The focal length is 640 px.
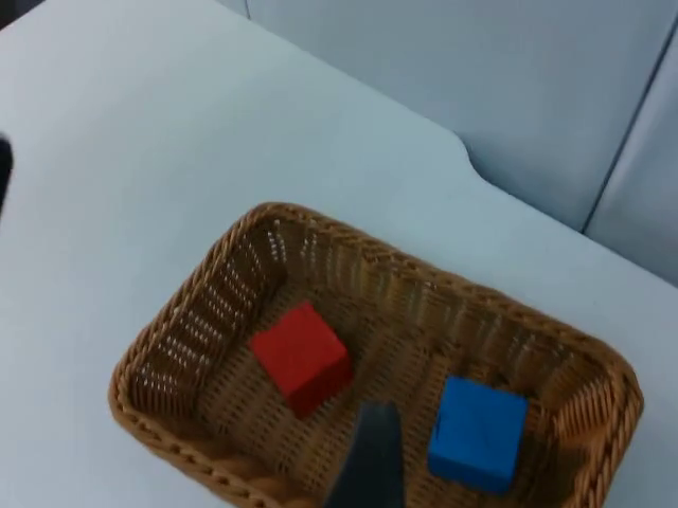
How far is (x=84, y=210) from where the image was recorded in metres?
0.571

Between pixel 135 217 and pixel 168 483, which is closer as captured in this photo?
pixel 168 483

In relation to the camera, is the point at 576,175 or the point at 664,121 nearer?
the point at 664,121

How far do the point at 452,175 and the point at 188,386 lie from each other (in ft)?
0.922

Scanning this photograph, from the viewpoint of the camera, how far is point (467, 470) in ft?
1.251

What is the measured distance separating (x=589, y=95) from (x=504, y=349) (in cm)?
18.7

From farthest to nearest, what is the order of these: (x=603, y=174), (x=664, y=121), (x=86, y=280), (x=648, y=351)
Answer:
(x=86, y=280)
(x=603, y=174)
(x=648, y=351)
(x=664, y=121)

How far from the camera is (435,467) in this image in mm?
400

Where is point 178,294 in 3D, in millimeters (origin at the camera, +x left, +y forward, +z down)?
(109, 444, 15)

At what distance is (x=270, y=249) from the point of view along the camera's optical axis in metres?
0.488

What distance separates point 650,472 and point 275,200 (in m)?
0.349

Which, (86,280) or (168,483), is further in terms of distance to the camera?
(86,280)

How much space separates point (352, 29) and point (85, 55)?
290 mm

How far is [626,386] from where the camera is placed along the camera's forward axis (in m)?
0.386

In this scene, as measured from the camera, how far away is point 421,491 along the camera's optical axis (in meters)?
0.417

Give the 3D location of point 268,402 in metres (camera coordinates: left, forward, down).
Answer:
(0.049, 0.456, 0.092)

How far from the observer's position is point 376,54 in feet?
1.891

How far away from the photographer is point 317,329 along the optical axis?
0.425 m

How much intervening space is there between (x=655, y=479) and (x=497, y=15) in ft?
1.084

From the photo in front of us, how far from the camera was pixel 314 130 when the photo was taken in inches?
23.47

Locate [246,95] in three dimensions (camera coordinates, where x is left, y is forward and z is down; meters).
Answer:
(0.088, 0.626, -0.171)

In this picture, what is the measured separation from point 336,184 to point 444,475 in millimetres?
264

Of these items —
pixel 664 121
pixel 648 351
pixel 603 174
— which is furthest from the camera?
pixel 603 174
